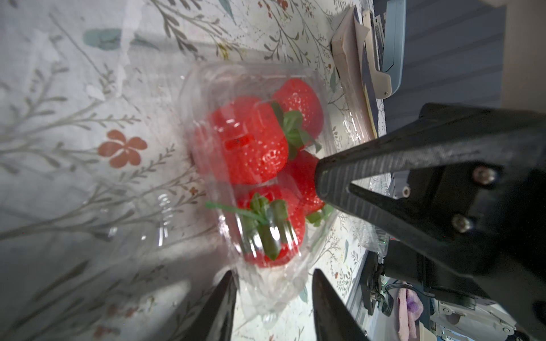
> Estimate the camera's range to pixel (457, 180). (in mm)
76 mm
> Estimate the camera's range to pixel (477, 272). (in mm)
75 mm
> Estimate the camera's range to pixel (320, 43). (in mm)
210 mm
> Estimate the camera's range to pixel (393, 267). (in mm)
320 mm
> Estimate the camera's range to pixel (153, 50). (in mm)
81 mm
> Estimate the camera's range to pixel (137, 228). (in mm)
74 mm
